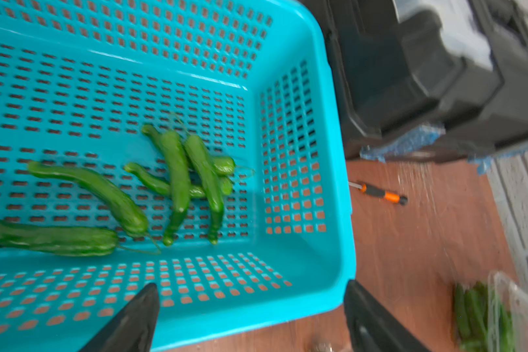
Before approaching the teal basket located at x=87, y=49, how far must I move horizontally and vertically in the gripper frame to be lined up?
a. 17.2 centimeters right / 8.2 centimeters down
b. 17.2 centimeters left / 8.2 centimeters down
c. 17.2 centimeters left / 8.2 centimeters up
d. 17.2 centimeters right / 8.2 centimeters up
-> c.
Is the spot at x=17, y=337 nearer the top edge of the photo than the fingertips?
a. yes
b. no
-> b.
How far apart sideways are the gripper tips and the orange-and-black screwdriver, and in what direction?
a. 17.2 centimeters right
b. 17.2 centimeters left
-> a.
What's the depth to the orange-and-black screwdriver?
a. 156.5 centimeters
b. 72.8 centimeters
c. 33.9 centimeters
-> c.
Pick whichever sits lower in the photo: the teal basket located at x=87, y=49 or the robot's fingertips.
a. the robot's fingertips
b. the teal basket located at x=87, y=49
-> a.
